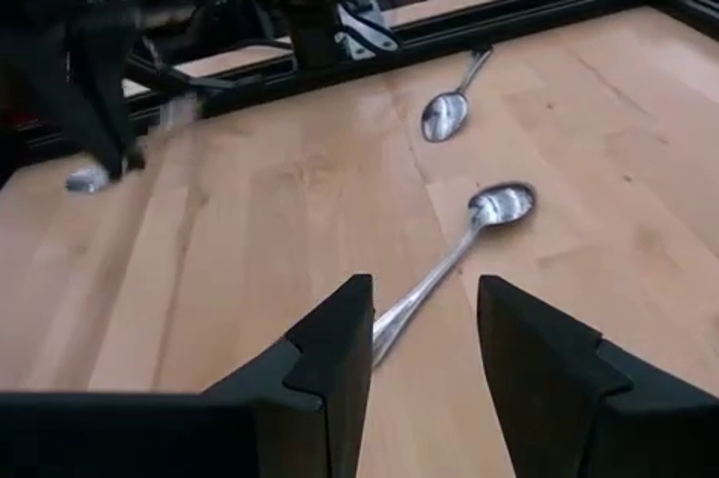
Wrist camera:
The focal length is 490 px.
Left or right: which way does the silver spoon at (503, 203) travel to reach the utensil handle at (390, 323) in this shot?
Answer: Left
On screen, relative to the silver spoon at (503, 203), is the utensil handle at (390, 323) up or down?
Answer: Down
